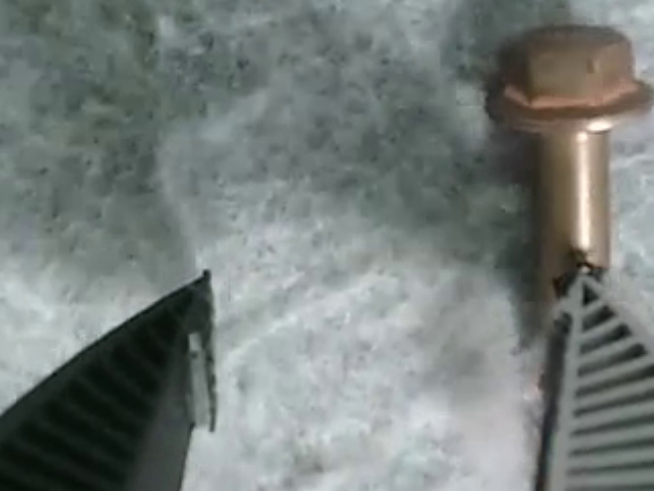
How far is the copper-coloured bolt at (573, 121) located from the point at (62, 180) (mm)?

68 mm

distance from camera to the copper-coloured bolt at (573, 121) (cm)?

11.7 cm

